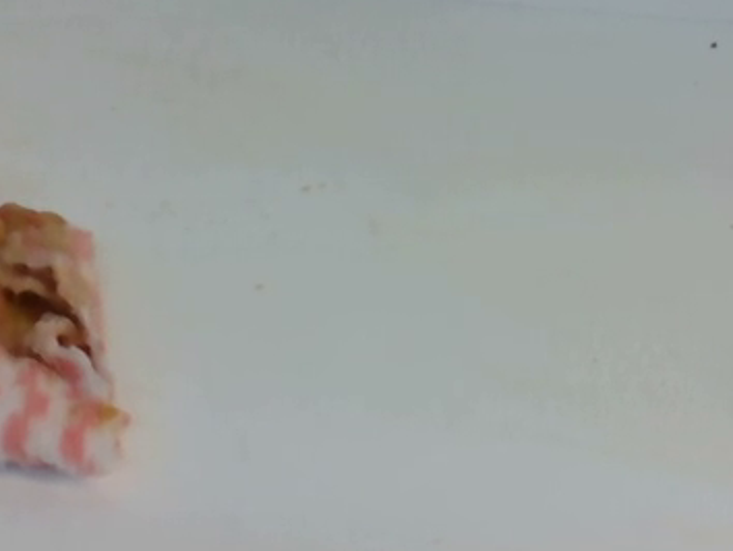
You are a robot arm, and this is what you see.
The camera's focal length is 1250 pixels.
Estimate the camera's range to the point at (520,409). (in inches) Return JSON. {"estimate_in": 14.7}
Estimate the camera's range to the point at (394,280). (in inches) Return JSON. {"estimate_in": 16.3}
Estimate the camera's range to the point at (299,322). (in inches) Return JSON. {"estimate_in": 15.4}
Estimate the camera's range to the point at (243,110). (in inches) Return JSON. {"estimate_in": 19.2}
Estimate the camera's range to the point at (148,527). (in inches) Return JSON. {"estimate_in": 12.5}
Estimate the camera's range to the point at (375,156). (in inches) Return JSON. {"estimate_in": 18.7}
